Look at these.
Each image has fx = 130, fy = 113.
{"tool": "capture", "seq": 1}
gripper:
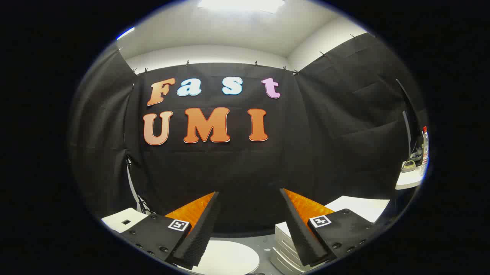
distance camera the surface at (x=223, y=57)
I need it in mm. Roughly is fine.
1705 mm
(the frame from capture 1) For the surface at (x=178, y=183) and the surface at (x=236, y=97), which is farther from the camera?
The surface at (x=236, y=97)
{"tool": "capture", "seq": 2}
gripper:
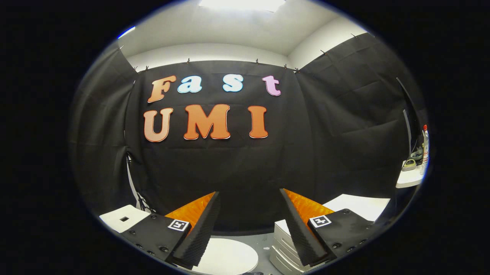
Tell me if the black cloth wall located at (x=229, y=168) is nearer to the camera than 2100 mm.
Yes
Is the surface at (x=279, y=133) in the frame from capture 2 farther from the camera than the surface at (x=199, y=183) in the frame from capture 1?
Yes
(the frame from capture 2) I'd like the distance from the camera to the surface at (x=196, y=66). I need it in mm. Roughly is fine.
1085 mm
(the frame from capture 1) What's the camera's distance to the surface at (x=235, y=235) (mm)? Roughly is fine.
992 mm
